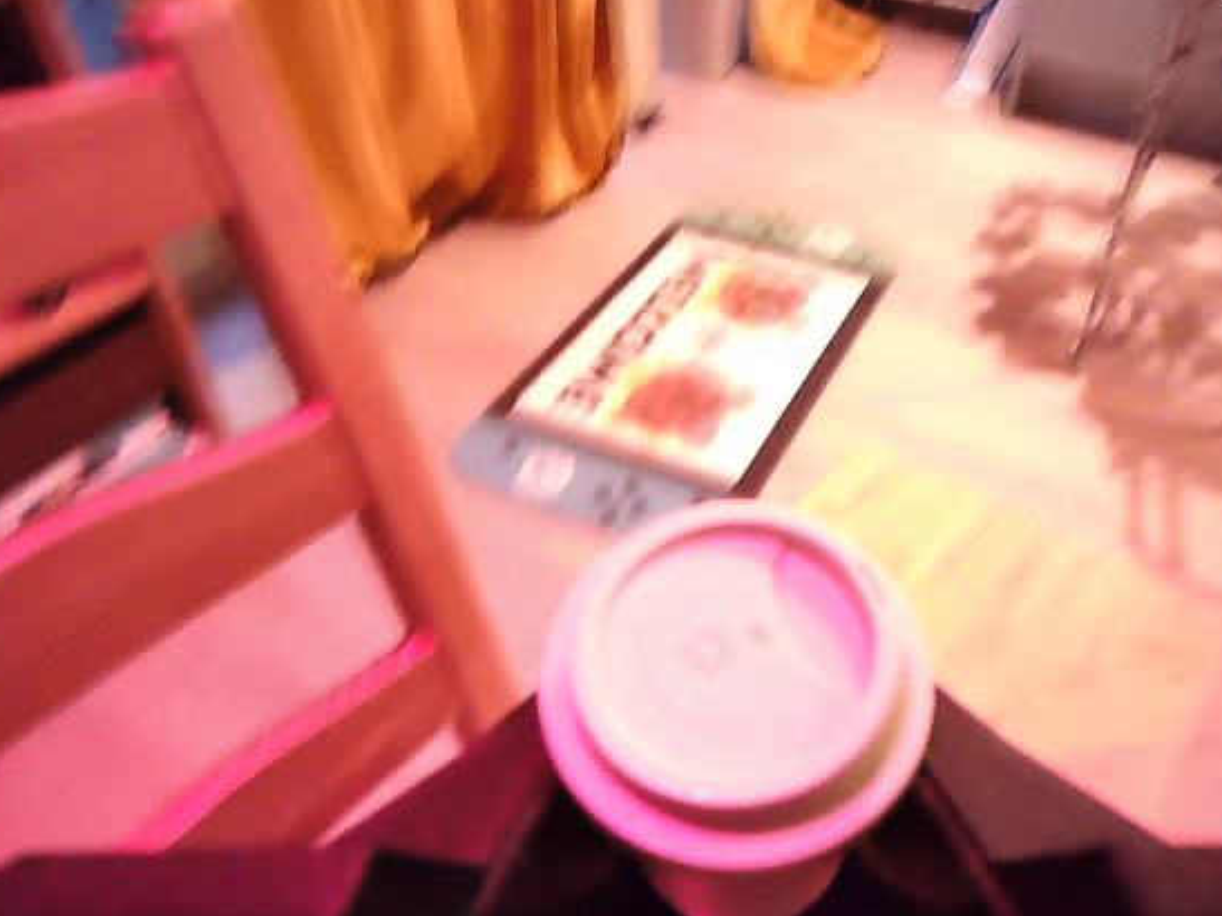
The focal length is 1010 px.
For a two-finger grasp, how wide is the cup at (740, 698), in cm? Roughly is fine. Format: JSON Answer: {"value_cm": 3}
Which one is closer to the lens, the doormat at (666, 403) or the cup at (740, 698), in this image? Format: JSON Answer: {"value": "cup"}
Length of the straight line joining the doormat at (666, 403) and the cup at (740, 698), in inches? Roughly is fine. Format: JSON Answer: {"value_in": 58}
